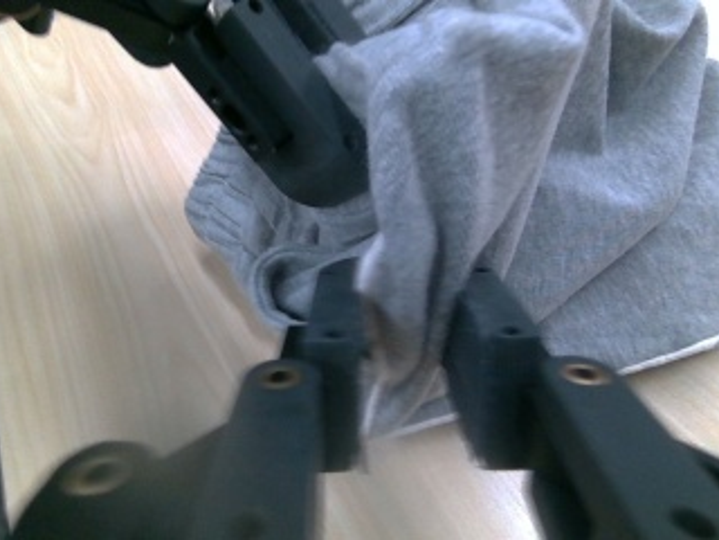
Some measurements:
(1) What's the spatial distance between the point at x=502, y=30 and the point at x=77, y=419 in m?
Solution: 0.193
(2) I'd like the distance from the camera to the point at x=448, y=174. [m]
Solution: 0.085
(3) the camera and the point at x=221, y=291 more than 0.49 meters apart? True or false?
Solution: false
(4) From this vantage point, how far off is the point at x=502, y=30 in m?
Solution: 0.079
